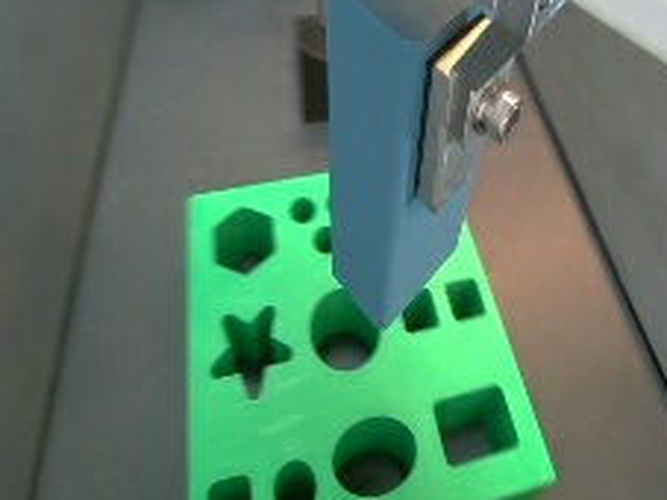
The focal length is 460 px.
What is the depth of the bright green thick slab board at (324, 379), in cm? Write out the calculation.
Physical size ≈ 22.6 cm
Opposite edges: (189, 403), (508, 349)
Apparent size = √((508 − 189)² + (403 − 349)²) = 324 px
Depth = focal length × physical size ÷ apparent size = 460 × 22.6 ÷ 324 = 32.1 cm
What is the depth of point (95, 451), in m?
0.334
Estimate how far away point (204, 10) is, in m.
0.609
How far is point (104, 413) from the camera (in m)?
0.348
